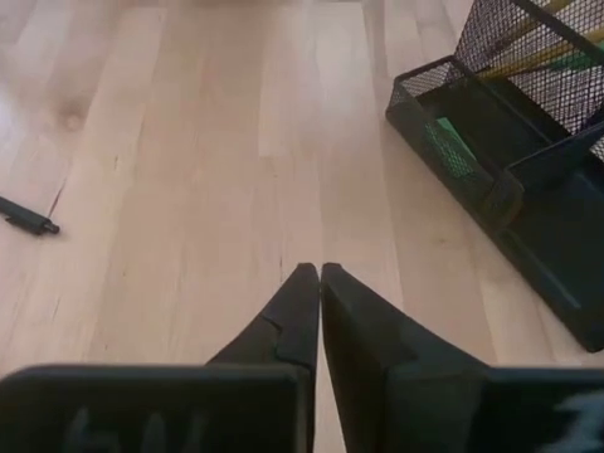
The depth of the green block seen at (x=453, y=145) is 275 millimeters.
The direct distance between the green block seen at (x=453, y=145) and the spot at pixel (x=454, y=230) works out to 56 millimeters.
Between the spot at pixel (x=347, y=246) and the spot at pixel (x=385, y=342), the one lying at greater depth is the spot at pixel (x=347, y=246).
The spot at pixel (x=11, y=332) is at a depth of 239 millimeters.
distance from the spot at pixel (x=425, y=123) to the spot at pixel (x=227, y=105) is roughly 156 millimeters
The spot at pixel (x=454, y=230) has a depth from the camera of 279 millimeters.
A string stretched from the spot at pixel (x=453, y=196) to the spot at pixel (x=11, y=332) would measure 299 millimeters.
The estimated depth of the spot at pixel (x=425, y=123) from the camera is 291 millimeters.
